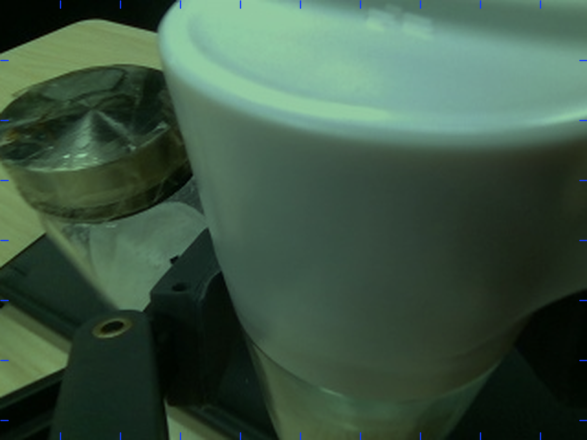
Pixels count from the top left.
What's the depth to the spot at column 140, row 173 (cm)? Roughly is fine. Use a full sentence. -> Looking through the camera, the spot at column 140, row 173 is about 11 cm away.
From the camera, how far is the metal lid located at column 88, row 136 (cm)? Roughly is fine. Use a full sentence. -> The metal lid located at column 88, row 136 is at a depth of 11 cm.
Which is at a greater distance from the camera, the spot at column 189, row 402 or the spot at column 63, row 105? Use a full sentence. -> Of the spot at column 189, row 402 and the spot at column 63, row 105, the more remote from the camera is the spot at column 63, row 105.
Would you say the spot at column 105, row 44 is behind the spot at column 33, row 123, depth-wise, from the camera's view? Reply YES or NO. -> YES.
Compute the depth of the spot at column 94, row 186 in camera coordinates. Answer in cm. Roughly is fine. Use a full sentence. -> The spot at column 94, row 186 has a depth from the camera of 11 cm.
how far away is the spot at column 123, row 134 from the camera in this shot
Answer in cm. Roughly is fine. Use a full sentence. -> In this image, the depth of the spot at column 123, row 134 is roughly 11 cm.
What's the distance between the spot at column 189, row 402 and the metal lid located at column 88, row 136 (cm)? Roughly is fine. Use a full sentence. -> The spot at column 189, row 402 and the metal lid located at column 88, row 136 sit about 7 cm from each other.
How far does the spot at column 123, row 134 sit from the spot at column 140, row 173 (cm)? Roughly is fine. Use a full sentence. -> Going straight from the spot at column 140, row 173 to the spot at column 123, row 134 covers 1 cm.
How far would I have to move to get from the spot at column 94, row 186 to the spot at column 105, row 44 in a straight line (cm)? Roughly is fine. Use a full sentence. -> Between the spot at column 94, row 186 and the spot at column 105, row 44, the distance is 34 cm.
